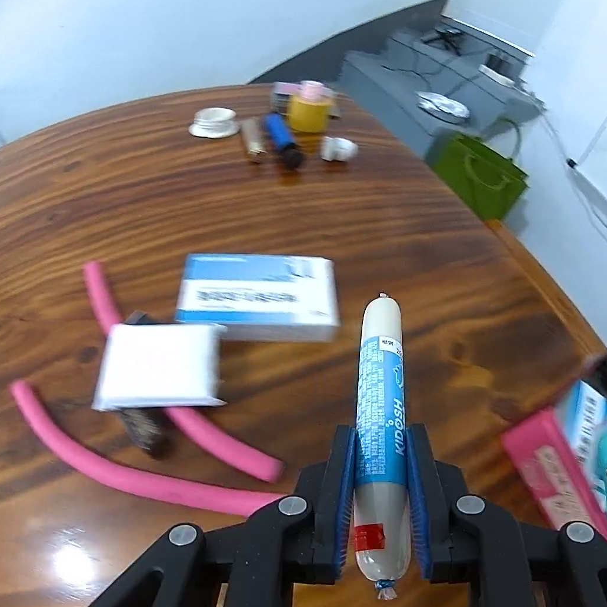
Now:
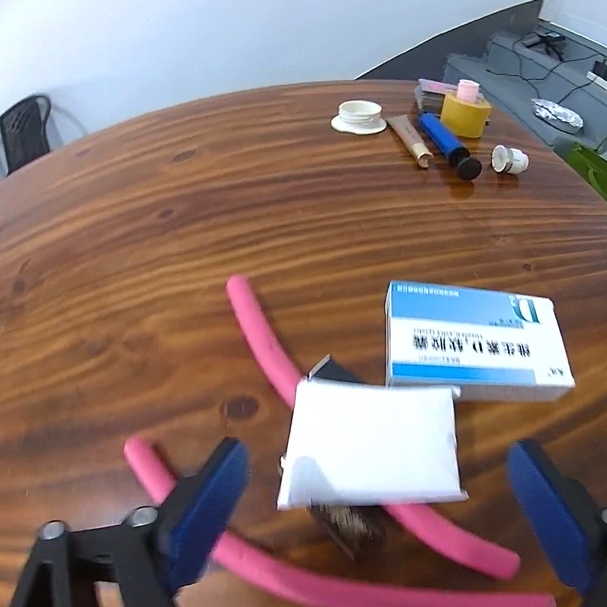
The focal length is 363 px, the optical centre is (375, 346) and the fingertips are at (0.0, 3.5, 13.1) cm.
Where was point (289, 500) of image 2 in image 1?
[100, 405]
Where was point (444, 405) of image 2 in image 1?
[204, 335]
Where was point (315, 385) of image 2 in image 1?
[123, 327]
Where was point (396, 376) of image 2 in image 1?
[180, 320]
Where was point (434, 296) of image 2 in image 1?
[223, 262]
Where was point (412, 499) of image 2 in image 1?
[177, 402]
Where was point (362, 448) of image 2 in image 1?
[146, 367]
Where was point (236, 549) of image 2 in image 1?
[75, 449]
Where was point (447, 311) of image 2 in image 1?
[231, 272]
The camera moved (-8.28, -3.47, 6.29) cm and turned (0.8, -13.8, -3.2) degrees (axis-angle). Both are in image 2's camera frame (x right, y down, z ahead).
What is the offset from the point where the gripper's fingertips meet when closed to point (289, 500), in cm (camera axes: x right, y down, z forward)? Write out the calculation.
Match in image 1: (100, 405)
Lens distortion: large, but it has little effect on this depth
With the camera's turn undone = (100, 405) rotated by (-0.8, 13.8, 3.2) degrees = (215, 391)
Parallax in y = 391 - 500 = -109 px
Pixels from centre = 391 - 346 = 45 px
Depth = (focal length · move down - pixels from centre · move ahead) / parallax = (363 · (-3.47) - 45 · 6.29) / (-109) = (-1259.61 - 283.05) / (-109) = -1542.66 / (-109) = 14.2 cm
Right of the camera ≈ -3.6 cm
Down from the camera ≈ 6.5 cm
From the fingertips = (right, down, depth) - fingertips = (-3.6, 6.5, 14.2) - (0.0, 3.5, 13.1) = (-3.6, 3.0, 1.1) cm
Is that point where the fingertips would close? no
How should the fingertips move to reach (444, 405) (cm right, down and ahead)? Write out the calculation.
Match in image 1: (204, 335)
Lens distortion: too large to triangulate
Estimated depth ≈ 16.2 cm
Right of the camera = (x - centre x) · depth / focal length = (444 - 375) · 16.2 / 363 = 3.1 cm
Down from the camera = (y - centre y) · depth / focal length = (405 - 346) · 16.2 / 363 = 2.6 cm
From the fingertips = (right, down, depth) - fingertips = (3.1, 2.6, 16.2) - (0.0, 3.5, 13.1) = (3.1, -0.9, 3.1) cm
Is that point where the fingertips would close? no
